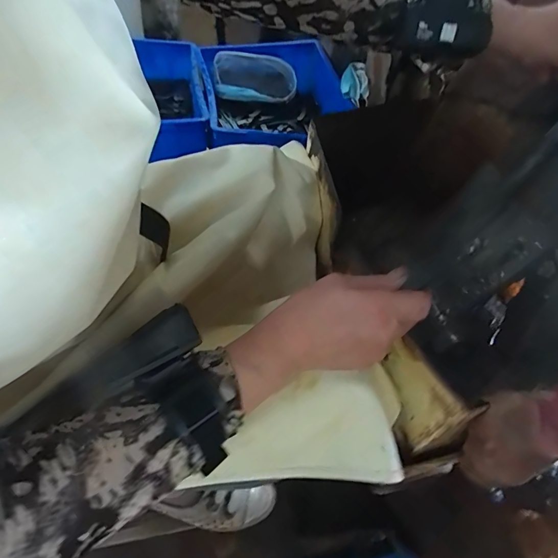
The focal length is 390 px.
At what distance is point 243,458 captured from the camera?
32.8cm

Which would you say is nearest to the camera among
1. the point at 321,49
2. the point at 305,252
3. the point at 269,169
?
the point at 269,169

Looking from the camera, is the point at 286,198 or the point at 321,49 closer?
the point at 286,198

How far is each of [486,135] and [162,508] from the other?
70.0 cm

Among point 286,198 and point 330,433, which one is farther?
point 286,198

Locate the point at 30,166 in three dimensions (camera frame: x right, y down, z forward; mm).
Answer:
(-104, -47, 163)

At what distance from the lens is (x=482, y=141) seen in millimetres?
540

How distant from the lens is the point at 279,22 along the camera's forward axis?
1.105ft

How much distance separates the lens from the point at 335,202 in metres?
0.485

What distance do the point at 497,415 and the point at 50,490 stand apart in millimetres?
323

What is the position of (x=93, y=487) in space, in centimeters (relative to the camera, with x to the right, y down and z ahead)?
(-10.1, 11.4, 21.3)

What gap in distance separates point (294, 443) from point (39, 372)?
20.3 centimetres

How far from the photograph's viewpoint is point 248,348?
0.929 feet

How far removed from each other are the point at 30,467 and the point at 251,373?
135mm

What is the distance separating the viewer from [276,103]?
929mm

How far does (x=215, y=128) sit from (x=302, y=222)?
0.282m

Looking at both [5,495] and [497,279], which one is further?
[497,279]

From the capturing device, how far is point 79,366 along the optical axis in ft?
0.949

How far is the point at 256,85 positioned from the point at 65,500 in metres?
0.939

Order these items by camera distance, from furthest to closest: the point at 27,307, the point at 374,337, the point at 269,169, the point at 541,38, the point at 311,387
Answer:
1. the point at 269,169
2. the point at 541,38
3. the point at 311,387
4. the point at 374,337
5. the point at 27,307

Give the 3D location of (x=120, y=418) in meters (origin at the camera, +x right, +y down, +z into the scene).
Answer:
(-0.097, 0.086, 0.240)

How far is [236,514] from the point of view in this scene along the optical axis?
605 millimetres

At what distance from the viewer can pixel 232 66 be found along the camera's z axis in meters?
0.924
